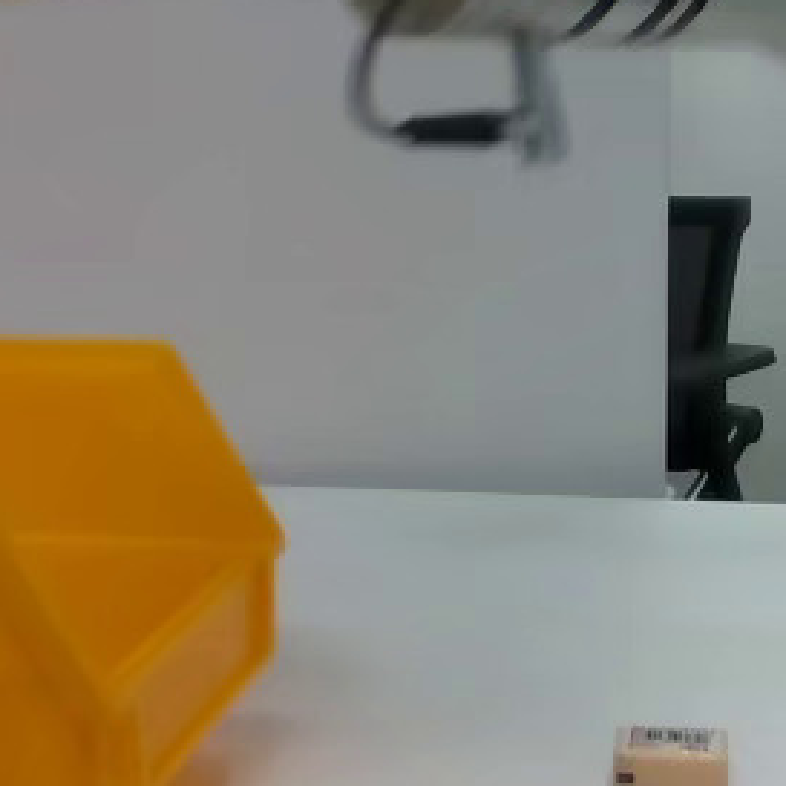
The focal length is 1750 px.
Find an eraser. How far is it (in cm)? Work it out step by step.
Pixel: (657, 761)
Edges: (617, 758), (726, 763)
Apparent size = sqrt((726 - 617)^2 + (763 - 758)^2) = 109 px
Actual size ≈ 3.0 cm
Depth = focal length * actual size / apparent size = 1750 * 3.0 / 109 = 48.2 cm
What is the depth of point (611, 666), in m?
0.588
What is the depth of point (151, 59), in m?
0.827
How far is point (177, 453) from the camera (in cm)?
52.5
